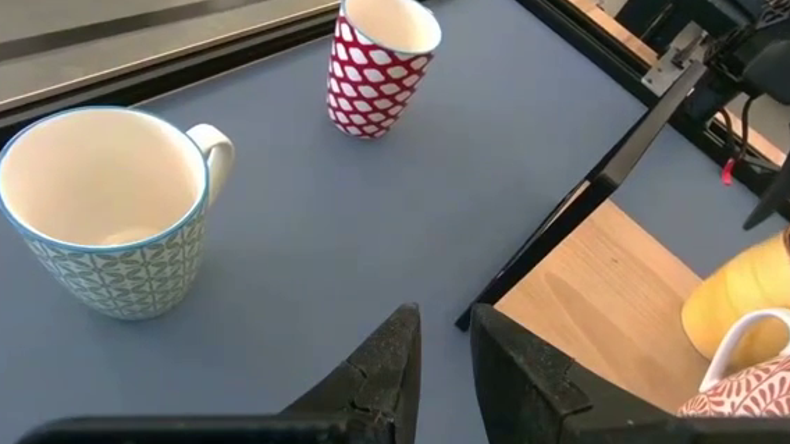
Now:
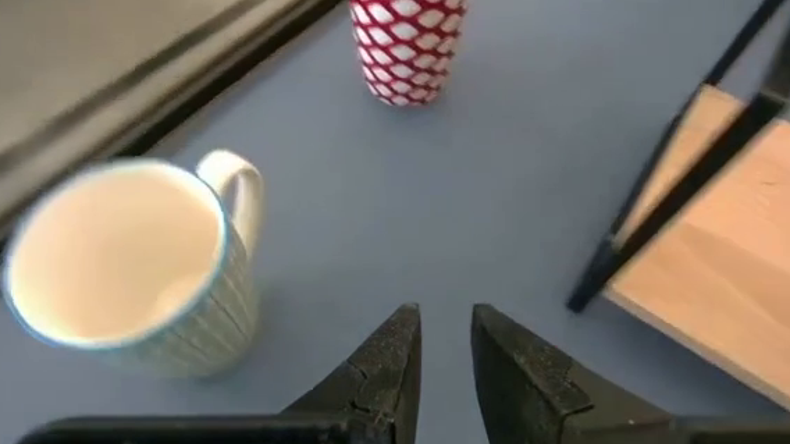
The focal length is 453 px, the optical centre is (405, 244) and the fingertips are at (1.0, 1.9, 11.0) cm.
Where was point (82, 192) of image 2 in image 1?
[76, 118]
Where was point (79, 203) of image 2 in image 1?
[72, 126]
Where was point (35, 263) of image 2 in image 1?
[23, 163]
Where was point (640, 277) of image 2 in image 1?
[514, 305]
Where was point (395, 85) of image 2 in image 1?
[353, 116]
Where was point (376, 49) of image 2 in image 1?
[345, 82]
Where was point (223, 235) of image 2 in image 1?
[206, 187]
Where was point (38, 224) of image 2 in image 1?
[34, 132]
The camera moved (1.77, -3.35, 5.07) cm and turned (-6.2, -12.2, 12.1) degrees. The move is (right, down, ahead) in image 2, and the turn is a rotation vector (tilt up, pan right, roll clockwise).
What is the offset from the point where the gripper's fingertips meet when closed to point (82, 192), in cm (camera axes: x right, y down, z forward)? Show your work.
Match in image 1: (76, 118)
Lens distortion: small
Without the rotation = (76, 118) rotated by (6.2, 12.2, -12.1) degrees = (177, 139)
Disparity in x = 177 − 82 = 95 px
Pixels from centre = 177 − 405 = -228 px
Depth = (focal length × move right − pixels from centre × move ahead) ÷ disparity = (453 × 1.77 − (-228) × 5.07) ÷ 95 = (801.81 − (-1155.96)) ÷ 95 = 1957.77 ÷ 95 = 20.6 cm
Right of the camera ≈ -14.9 cm
Down from the camera ≈ -2.4 cm
Offset = (right, down, depth) − fingertips = (-14.9, -2.4, 20.6) − (1.0, 1.9, 11.0) = (-15.9, -4.3, 9.6) cm
Between the fingers? no
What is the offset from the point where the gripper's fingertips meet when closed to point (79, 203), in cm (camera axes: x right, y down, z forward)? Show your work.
Match in image 1: (72, 126)
Lens distortion: small
Without the rotation = (72, 126) rotated by (6.2, 12.2, -12.1) degrees = (176, 147)
Disparity in x = 176 − 79 = 97 px
Pixels from centre = 176 − 405 = -229 px
Depth = (focal length × move right − pixels from centre × move ahead) ÷ disparity = (453 × 1.77 − (-229) × 5.07) ÷ 97 = (801.81 − (-1161.03)) ÷ 97 = 1962.84 ÷ 97 = 20.2 cm
Right of the camera ≈ -14.7 cm
Down from the camera ≈ -1.8 cm
Offset = (right, down, depth) − fingertips = (-14.7, -1.8, 20.2) − (1.0, 1.9, 11.0) = (-15.7, -3.7, 9.2) cm
Between the fingers? no
